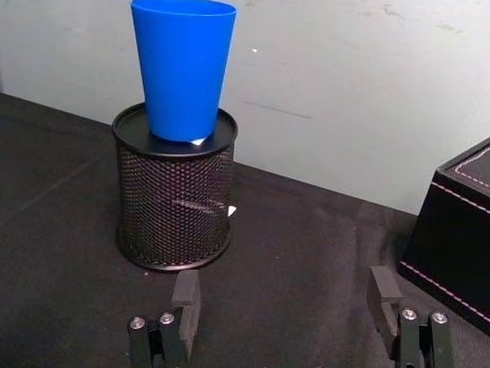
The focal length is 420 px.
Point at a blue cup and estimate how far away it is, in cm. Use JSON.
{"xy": [183, 33], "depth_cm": 22.6}
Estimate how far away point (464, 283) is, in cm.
28.0
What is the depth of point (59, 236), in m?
0.315
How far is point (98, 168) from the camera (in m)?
0.399
